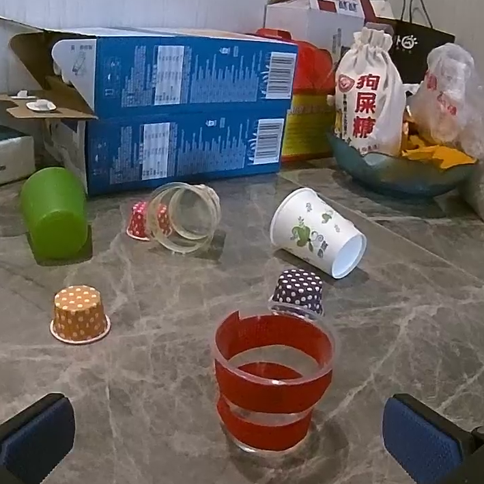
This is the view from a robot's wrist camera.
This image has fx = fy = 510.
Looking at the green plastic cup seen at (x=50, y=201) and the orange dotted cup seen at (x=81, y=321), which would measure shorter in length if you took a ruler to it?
orange dotted cup
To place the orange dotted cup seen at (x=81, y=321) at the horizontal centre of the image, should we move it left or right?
right
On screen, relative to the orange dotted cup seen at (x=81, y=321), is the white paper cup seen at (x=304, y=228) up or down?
up
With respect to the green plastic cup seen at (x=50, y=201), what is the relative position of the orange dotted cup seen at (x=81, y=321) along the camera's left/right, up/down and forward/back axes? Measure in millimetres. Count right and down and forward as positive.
[59, 106, -92]
